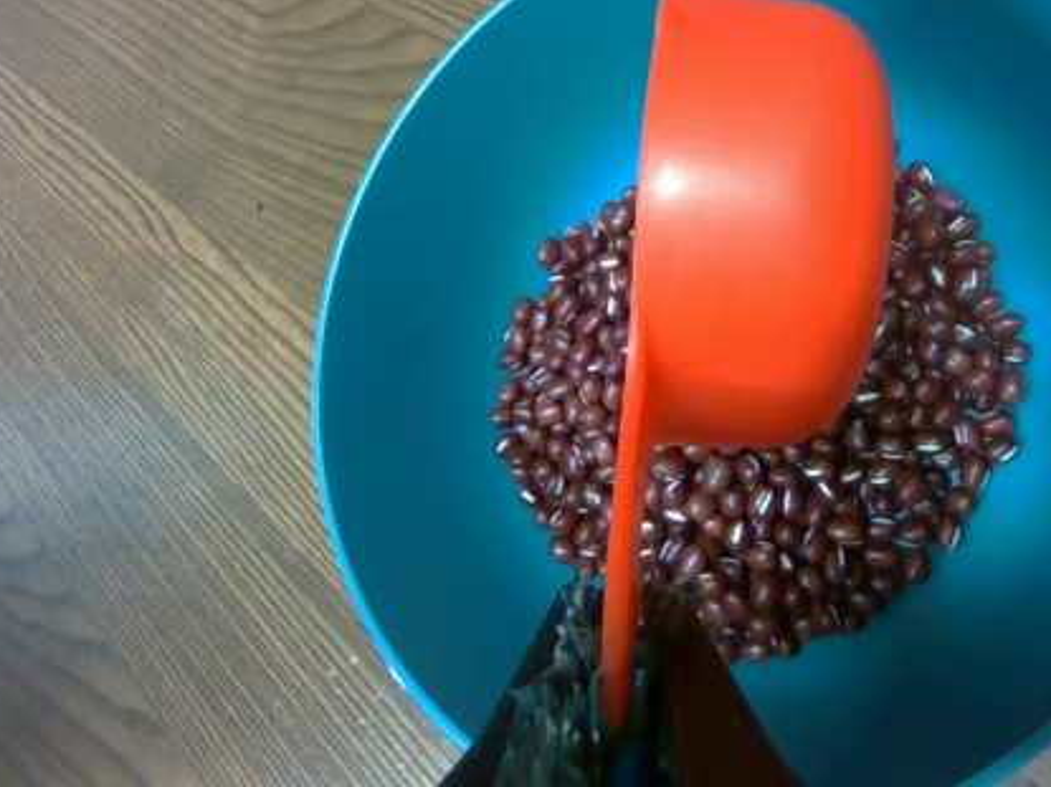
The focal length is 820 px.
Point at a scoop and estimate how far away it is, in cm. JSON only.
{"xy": [768, 142], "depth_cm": 9.2}
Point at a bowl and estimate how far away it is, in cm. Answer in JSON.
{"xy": [928, 699], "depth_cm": 14.3}
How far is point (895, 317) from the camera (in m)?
0.179
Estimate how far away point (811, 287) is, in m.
0.092
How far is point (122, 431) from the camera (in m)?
0.359
